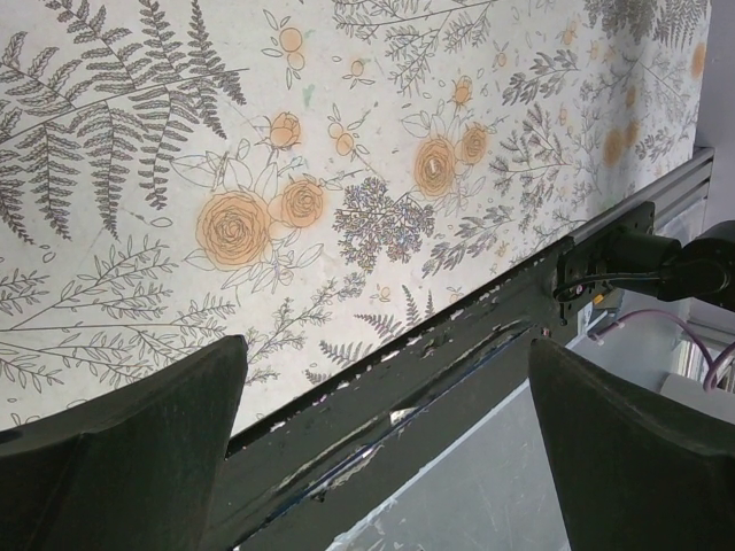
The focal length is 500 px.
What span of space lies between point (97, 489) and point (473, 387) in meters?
0.377

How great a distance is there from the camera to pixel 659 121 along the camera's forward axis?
54.5 centimetres

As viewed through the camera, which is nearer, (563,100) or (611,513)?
(611,513)

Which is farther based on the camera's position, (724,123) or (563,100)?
(724,123)

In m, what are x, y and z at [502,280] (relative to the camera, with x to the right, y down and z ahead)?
(0.117, 0.004, 0.421)

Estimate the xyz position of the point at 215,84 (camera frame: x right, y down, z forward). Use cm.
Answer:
(-7.0, -8.8, 23.1)

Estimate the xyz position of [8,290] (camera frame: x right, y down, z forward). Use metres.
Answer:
(-0.141, 0.006, 0.201)

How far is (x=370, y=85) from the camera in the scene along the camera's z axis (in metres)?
0.285

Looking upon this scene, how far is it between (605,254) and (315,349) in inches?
13.80

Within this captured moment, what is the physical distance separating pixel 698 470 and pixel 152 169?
0.736 ft

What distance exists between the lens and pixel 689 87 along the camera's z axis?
57.7 cm

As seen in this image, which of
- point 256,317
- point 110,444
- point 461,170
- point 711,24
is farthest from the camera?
point 711,24

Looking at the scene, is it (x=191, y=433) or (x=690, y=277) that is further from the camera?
(x=690, y=277)

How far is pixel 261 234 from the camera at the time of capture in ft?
0.867

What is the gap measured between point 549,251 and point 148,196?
0.355 m

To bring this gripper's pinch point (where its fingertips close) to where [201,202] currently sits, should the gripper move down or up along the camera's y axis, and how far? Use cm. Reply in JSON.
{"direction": "up", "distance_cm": 5.5}

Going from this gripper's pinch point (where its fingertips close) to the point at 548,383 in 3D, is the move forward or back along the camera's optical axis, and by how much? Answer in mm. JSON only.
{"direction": "back", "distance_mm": 21}

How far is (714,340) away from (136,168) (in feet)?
2.816

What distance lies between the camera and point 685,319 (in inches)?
30.10

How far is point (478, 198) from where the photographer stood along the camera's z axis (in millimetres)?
370

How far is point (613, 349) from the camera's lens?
23.98 inches

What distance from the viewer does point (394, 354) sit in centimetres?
35.3

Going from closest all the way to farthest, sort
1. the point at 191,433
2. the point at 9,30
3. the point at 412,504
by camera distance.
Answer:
the point at 191,433, the point at 9,30, the point at 412,504

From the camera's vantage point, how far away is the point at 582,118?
0.438 meters

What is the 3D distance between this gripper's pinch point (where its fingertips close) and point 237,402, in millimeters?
47

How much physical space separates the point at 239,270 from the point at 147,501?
0.582 feet

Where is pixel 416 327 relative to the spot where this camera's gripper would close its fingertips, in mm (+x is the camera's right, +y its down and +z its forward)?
(30, 19, 217)
